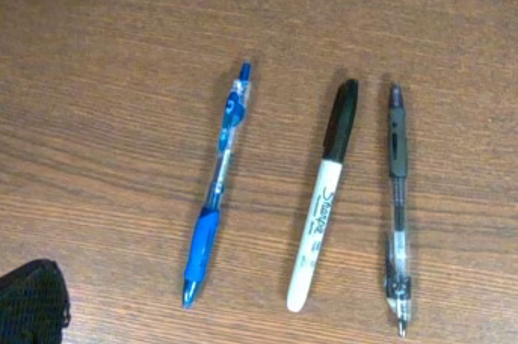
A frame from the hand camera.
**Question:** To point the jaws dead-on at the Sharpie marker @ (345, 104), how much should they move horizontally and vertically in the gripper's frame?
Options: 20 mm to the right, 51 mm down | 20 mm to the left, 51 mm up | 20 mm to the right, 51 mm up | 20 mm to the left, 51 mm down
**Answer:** 20 mm to the right, 51 mm down

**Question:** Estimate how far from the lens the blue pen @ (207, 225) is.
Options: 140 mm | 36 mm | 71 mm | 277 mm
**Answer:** 277 mm

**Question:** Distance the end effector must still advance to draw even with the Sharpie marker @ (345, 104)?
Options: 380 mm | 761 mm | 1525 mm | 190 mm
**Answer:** 190 mm

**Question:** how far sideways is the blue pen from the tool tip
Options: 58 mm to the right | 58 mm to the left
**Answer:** 58 mm to the left

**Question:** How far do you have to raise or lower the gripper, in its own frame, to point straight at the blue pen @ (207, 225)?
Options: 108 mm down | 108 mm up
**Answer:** 108 mm down

